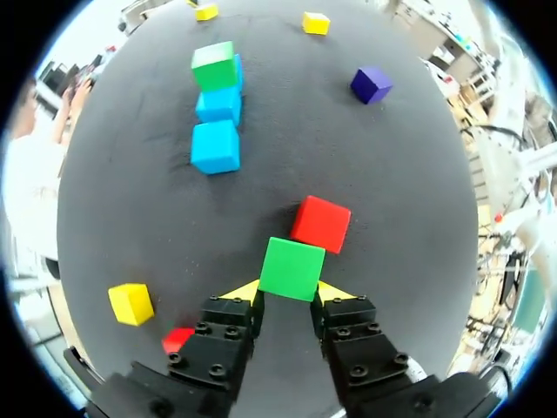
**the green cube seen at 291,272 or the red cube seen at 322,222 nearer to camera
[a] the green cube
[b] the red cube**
a

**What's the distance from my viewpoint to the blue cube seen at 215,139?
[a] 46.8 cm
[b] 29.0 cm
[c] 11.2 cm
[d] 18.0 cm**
c

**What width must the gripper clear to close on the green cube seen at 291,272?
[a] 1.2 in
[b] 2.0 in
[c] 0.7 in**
a

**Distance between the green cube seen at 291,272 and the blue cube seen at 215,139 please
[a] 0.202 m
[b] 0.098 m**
b

